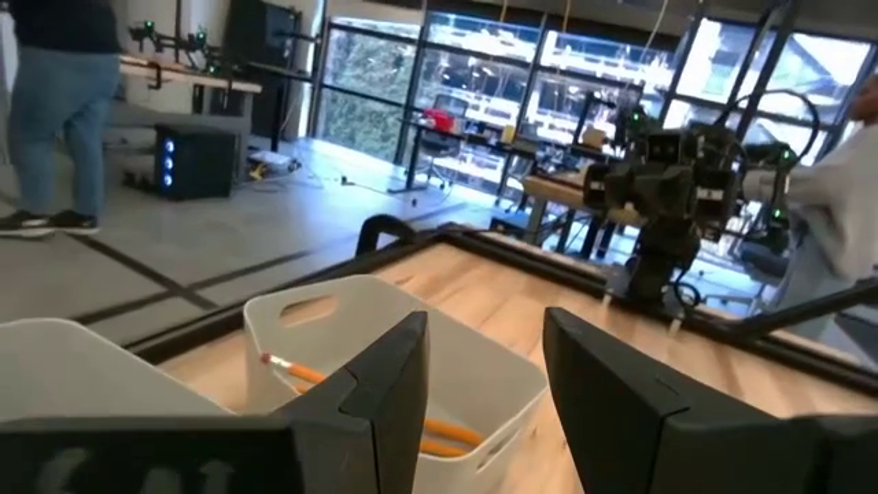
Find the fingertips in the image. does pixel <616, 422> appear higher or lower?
lower
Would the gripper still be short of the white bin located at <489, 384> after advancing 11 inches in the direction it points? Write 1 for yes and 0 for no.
0
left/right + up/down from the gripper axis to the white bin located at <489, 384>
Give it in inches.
1.0 inches to the right, 6.4 inches down
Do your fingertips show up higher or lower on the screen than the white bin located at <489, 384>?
higher
